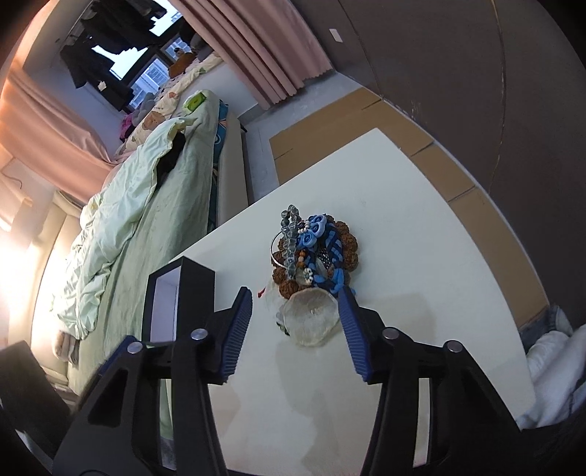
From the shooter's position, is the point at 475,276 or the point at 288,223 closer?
the point at 475,276

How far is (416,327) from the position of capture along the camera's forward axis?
156 mm

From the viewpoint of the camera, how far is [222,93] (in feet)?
4.613

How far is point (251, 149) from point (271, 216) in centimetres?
125.6

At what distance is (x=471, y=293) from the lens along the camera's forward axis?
0.459 feet

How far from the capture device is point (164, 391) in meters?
0.268

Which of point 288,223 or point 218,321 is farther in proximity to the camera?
point 288,223

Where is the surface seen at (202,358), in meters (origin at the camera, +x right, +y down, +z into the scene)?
(-0.032, 0.044, 0.066)

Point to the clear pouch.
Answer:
(311,322)

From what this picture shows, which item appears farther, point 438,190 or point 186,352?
point 438,190

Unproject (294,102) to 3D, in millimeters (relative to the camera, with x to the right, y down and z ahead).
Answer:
(9, -963, 1439)

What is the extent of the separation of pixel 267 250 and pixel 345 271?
0.116m

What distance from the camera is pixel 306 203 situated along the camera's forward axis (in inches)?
11.24

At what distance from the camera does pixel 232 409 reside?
0.200m

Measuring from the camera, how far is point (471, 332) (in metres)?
0.126

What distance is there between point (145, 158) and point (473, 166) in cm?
118.4

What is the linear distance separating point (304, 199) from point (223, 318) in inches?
8.78

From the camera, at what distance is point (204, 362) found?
6.5 cm
